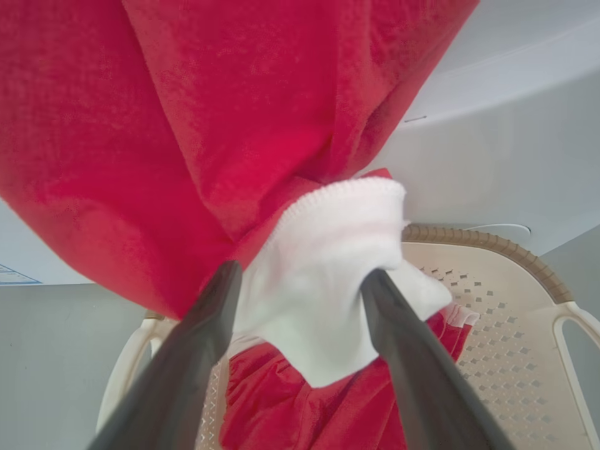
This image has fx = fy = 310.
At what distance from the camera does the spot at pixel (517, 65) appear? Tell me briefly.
The camera is separated from the spot at pixel (517, 65) by 14 centimetres.
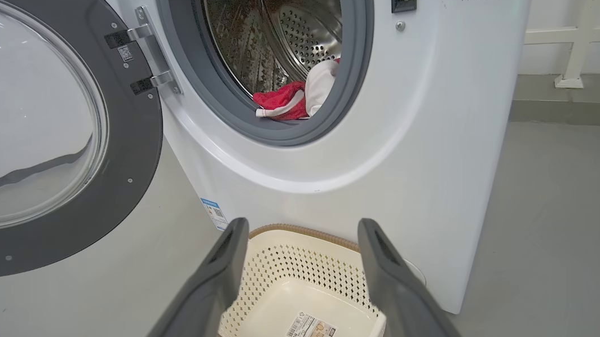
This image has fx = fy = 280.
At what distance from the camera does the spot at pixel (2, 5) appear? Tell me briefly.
The camera is separated from the spot at pixel (2, 5) by 31 centimetres.
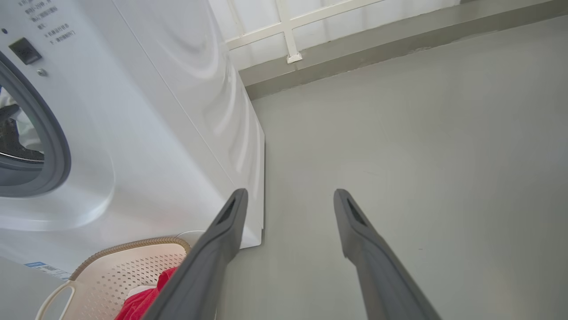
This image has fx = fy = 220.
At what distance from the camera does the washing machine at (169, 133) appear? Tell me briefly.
The camera is separated from the washing machine at (169, 133) by 26 centimetres.
